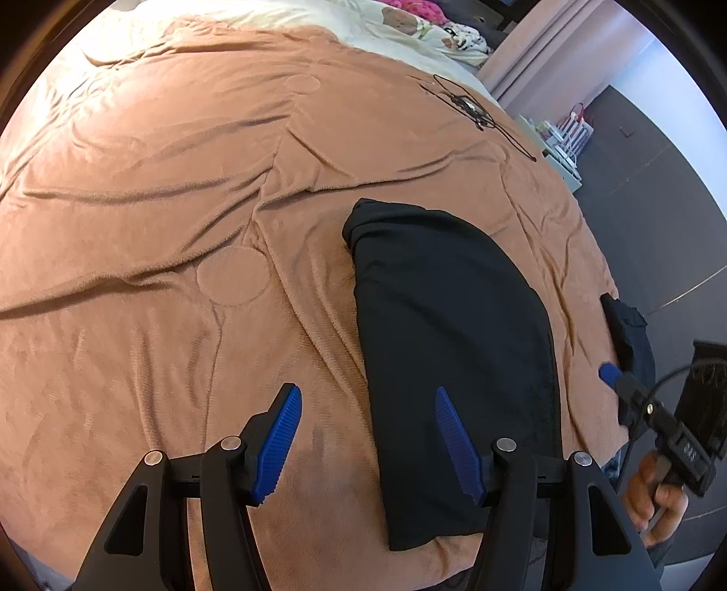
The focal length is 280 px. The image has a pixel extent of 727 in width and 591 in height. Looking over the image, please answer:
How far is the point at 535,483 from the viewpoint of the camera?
5.2cm

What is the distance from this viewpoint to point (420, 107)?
0.400 m

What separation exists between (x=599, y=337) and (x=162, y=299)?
593mm

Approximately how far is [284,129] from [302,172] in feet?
0.279

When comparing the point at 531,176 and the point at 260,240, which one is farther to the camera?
the point at 531,176

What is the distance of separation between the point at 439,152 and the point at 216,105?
321mm

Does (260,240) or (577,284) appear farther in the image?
(577,284)

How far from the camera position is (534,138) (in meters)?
1.043

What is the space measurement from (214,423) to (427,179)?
34.4 cm

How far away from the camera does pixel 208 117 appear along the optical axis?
0.225 meters

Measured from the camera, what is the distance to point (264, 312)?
18.1cm

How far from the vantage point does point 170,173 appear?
0.602ft

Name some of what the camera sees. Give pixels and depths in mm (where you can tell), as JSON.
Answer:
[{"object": "black folded pants", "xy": [450, 346]}, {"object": "orange-brown blanket", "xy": [182, 205], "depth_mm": 180}]

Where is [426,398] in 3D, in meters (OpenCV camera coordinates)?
(0.042, 0.055, 0.180)

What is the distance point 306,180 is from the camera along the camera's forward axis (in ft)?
0.778

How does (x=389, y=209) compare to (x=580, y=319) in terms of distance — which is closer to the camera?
(x=389, y=209)

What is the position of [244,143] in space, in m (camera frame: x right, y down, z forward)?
(-0.123, -0.178, 0.233)

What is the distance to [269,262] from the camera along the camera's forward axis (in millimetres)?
196
